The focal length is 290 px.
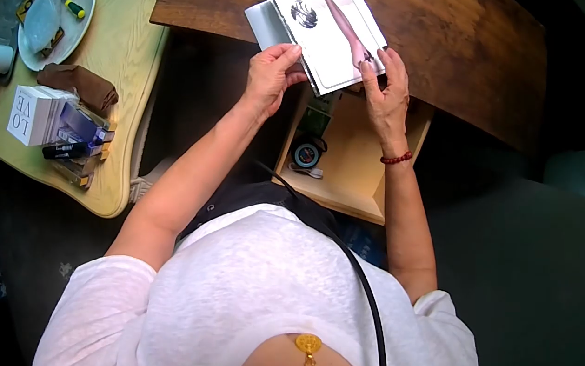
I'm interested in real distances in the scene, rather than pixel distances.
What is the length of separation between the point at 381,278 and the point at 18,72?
0.99m

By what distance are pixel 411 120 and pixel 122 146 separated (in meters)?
0.64

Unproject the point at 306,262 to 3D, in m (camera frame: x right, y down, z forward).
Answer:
(0.016, 0.079, 0.278)

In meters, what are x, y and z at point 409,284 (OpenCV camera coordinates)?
(0.161, 0.138, 0.347)

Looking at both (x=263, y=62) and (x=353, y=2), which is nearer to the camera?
(x=263, y=62)

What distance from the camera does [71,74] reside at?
1.568ft

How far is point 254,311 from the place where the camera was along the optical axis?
0.21 metres

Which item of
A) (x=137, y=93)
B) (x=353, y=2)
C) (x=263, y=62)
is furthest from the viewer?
(x=137, y=93)

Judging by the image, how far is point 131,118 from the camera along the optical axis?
1.780 ft

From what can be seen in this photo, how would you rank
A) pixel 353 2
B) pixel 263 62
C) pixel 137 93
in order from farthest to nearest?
pixel 137 93 > pixel 353 2 > pixel 263 62

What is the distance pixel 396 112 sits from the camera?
0.36m

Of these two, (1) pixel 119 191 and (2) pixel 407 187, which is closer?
(2) pixel 407 187

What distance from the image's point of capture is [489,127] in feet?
1.57

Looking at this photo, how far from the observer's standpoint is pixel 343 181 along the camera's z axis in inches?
25.80

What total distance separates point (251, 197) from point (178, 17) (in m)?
0.34

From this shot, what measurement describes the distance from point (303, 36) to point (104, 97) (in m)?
0.43

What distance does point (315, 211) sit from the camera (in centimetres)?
43.5

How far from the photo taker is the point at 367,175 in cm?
65.3

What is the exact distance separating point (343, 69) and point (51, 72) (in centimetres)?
63.9

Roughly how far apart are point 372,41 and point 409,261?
34.4cm

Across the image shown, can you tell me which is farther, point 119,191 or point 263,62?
point 119,191

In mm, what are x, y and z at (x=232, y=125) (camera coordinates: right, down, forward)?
(-75, -72, 348)

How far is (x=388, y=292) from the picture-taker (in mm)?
252
